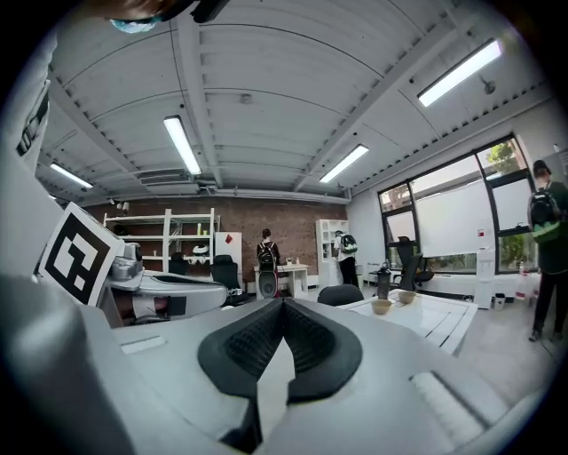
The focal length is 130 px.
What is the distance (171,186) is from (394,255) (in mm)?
5643

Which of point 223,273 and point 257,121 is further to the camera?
point 223,273

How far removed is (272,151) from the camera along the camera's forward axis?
224.1 cm

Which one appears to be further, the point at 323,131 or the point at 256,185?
the point at 256,185

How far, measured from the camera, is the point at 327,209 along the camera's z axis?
4058 mm

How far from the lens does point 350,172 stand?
2.956 m

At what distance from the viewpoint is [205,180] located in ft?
8.953

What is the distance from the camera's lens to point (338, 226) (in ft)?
12.220

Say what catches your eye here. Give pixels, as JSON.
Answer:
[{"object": "table", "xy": [434, 321]}]

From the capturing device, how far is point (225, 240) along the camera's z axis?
2.550 m

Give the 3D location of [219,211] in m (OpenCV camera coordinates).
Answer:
(-1.606, -0.496, 3.166)

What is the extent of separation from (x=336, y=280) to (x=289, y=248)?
57.57 inches

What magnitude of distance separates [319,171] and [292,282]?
8.722 ft

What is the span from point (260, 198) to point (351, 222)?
9.592ft

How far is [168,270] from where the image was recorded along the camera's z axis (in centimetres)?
207.3

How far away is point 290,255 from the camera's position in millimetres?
3535

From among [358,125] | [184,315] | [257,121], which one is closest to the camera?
[184,315]

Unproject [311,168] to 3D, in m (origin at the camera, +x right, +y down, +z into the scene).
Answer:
(0.581, -1.274, 2.562)
